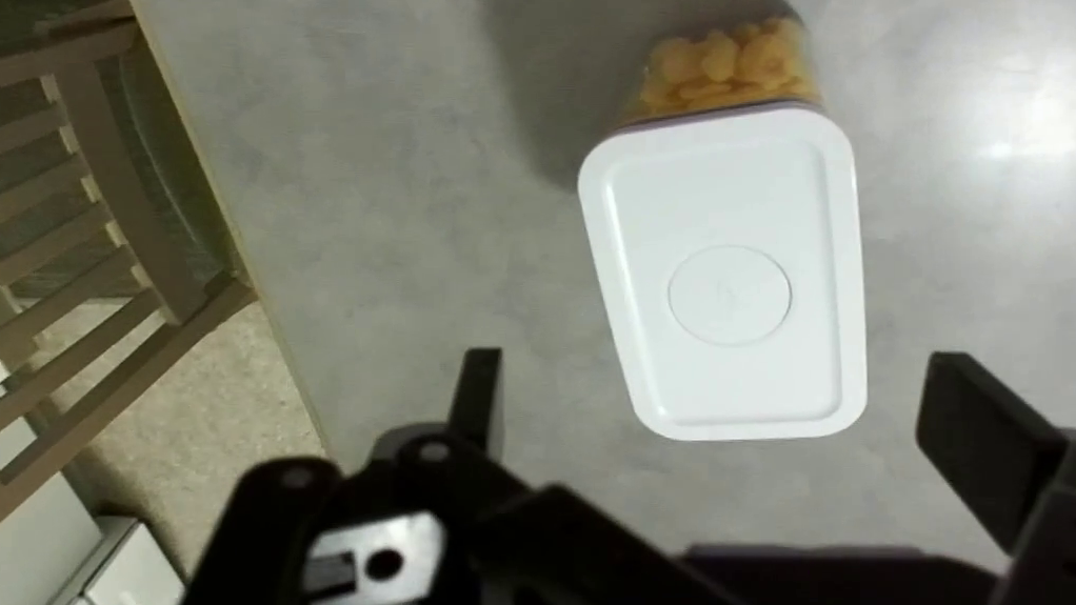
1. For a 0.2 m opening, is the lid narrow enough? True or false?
True
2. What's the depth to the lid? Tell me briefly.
Around 0.348 m.
